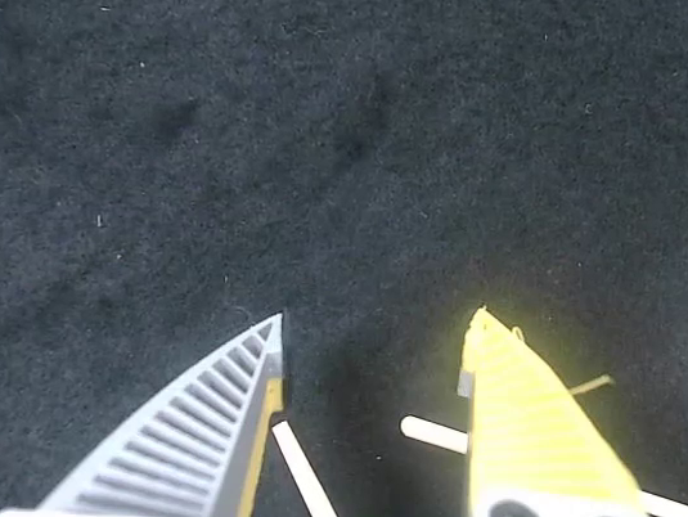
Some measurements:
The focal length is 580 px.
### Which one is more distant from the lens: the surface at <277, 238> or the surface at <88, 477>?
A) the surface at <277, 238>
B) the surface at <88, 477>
A) the surface at <277, 238>

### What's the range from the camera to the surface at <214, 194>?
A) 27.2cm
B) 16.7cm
B) 16.7cm

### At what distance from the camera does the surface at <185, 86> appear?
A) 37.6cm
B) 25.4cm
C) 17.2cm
C) 17.2cm

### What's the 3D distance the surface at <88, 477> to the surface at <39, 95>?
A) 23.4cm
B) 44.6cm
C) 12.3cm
C) 12.3cm

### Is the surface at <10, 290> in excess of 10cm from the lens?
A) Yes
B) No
A) Yes

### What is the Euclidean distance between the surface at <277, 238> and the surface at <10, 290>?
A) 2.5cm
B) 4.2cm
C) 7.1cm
C) 7.1cm

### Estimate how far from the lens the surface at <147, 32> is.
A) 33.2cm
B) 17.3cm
B) 17.3cm

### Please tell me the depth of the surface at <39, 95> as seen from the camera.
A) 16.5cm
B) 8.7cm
A) 16.5cm

